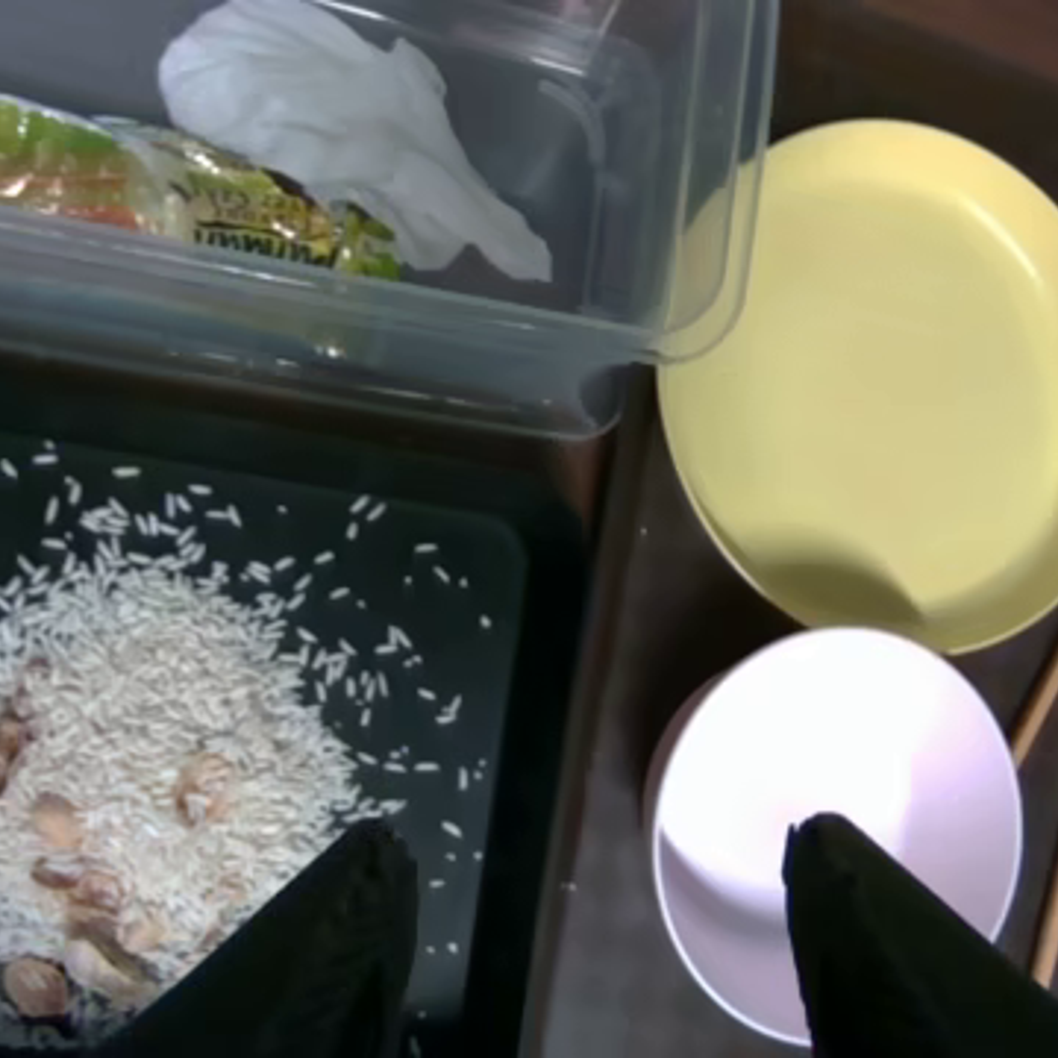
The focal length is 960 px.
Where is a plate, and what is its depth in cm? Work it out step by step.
Pixel: (897, 421)
Endpoints: (803, 619), (1021, 176)
Span in the image = √((1021 - 803)² + (619 - 176)²) = 494 px
Physical span ≈ 18.0 cm
Depth = focal length · physical span / span in the image = 960 · 18.0 / 494 = 35.0 cm
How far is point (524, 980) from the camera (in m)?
0.29
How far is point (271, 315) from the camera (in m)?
0.26
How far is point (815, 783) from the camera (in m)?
0.32
